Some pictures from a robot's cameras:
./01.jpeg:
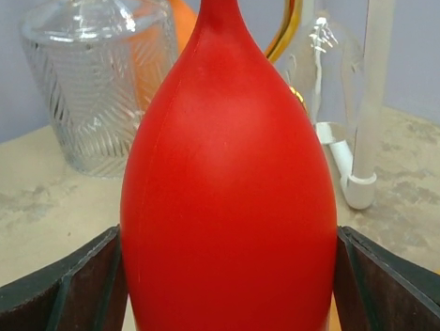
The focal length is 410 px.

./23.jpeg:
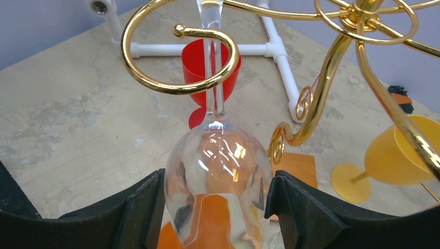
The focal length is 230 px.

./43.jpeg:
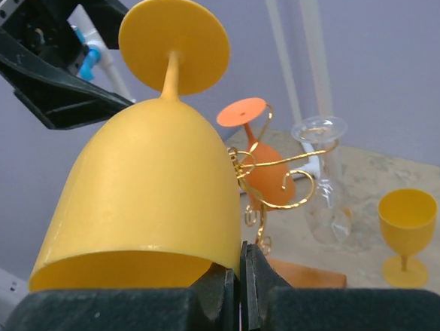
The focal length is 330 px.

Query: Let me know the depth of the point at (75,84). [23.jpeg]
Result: Approximately 47 cm.
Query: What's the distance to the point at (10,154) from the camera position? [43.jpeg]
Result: It's roughly 75 cm from the lens.
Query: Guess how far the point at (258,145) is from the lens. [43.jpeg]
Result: Somewhere near 49 cm.
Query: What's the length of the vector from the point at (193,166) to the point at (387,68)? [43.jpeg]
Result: 71 cm or so.
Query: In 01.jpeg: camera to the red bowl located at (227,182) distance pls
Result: The depth is 10 cm.
